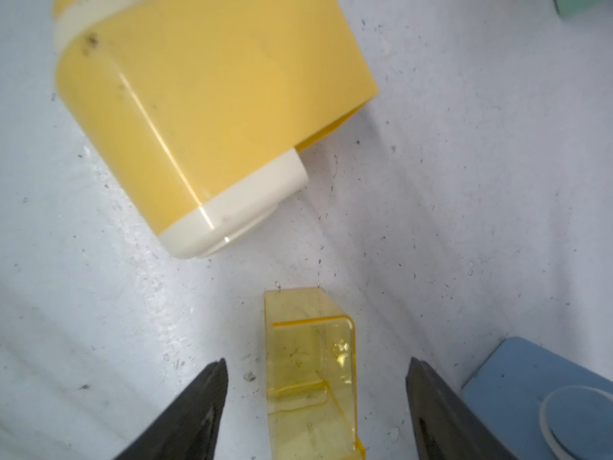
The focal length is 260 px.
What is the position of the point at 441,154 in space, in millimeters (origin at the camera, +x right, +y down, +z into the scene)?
(74, -38, 138)

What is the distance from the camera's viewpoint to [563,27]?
147 mm

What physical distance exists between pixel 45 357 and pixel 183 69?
123mm

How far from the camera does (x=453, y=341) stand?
0.507 ft

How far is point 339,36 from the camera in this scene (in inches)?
2.98

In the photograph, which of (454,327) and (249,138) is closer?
(249,138)

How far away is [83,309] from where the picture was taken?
110 mm

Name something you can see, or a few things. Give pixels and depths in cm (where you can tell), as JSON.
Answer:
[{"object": "translucent yellow tray", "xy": [307, 382]}, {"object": "marble tabletop", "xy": [518, 200], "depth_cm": 15.3}, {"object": "yellow pencil sharpener", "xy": [205, 112], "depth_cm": 6.9}]

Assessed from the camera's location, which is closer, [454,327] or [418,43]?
[418,43]

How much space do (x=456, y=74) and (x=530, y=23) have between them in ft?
0.189

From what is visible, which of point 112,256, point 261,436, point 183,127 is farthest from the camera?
point 261,436

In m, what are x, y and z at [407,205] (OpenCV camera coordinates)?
(0.055, -0.012, 0.137)

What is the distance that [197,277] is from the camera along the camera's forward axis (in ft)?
0.390

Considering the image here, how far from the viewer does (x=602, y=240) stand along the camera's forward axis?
0.173 meters

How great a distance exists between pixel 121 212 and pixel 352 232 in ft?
0.337

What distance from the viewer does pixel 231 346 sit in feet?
0.412

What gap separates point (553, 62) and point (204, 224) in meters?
0.212

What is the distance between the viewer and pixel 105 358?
0.375ft
